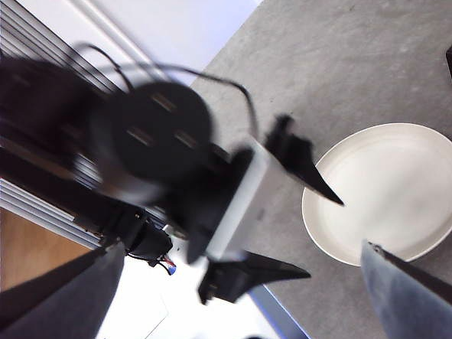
Prompt: Robot, how far are your fingertips from the plate at (387, 190)?
Response: 35.2 cm

